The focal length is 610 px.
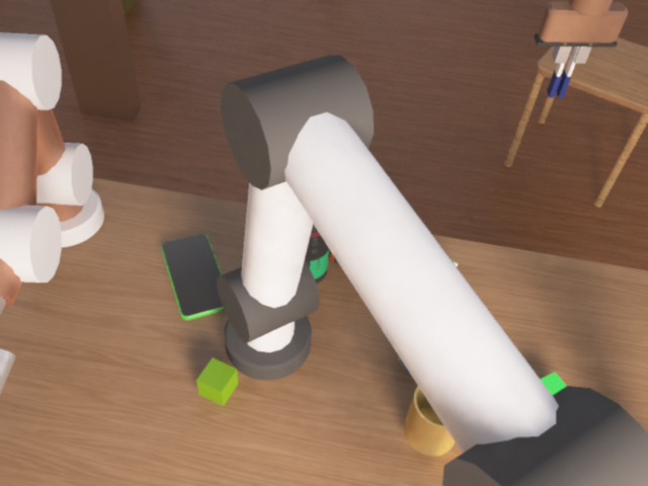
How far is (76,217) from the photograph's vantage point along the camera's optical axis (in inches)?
38.71

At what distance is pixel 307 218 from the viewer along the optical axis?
616 millimetres

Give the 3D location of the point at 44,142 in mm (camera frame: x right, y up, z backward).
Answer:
(-393, 141, -862)

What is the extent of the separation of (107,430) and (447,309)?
54.9 centimetres

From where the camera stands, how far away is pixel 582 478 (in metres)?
0.352

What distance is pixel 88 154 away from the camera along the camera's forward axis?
3.181 feet

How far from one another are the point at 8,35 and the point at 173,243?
0.375 m

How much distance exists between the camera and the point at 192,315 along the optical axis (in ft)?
2.957

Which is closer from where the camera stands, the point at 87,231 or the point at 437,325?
the point at 437,325

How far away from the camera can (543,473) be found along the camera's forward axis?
35.3cm

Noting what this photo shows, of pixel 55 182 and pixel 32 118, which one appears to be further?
pixel 55 182

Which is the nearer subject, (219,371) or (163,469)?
(163,469)

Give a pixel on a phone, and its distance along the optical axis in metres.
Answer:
(193, 275), 0.951 metres

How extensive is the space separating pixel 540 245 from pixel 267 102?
193.8 cm

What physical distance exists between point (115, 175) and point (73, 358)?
5.308 feet

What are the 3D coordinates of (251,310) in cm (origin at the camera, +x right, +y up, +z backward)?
(-8.7, -8.1, -74.2)

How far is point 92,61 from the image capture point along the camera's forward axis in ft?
7.836

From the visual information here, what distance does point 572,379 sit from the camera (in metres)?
0.876

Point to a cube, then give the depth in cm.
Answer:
[218, 382], 79.7 cm
